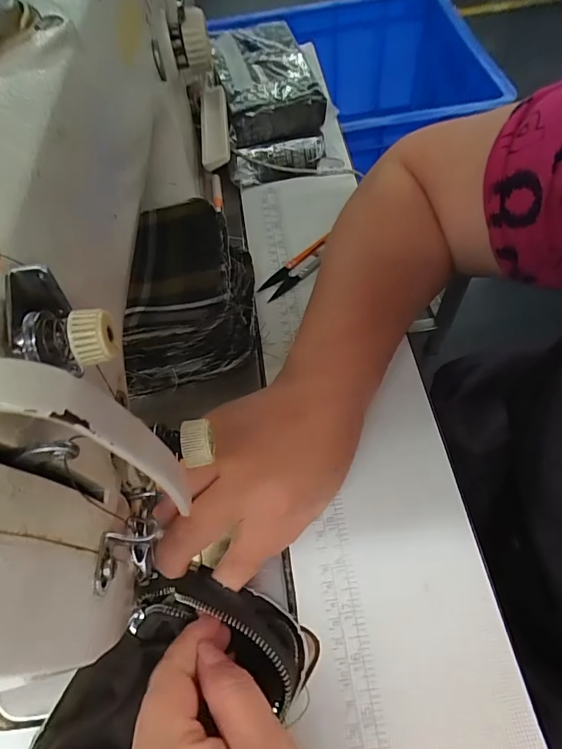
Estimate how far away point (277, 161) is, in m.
0.419
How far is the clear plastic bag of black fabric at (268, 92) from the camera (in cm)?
42.9
